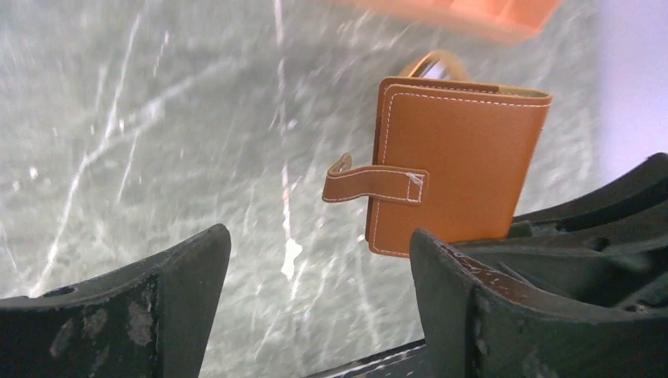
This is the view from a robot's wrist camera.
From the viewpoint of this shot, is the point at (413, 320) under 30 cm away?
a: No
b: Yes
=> a
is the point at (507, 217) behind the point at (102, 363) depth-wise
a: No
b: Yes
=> b
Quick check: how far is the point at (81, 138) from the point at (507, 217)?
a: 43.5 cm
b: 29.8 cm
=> b
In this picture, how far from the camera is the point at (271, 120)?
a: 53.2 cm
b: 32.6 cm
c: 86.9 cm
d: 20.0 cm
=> b
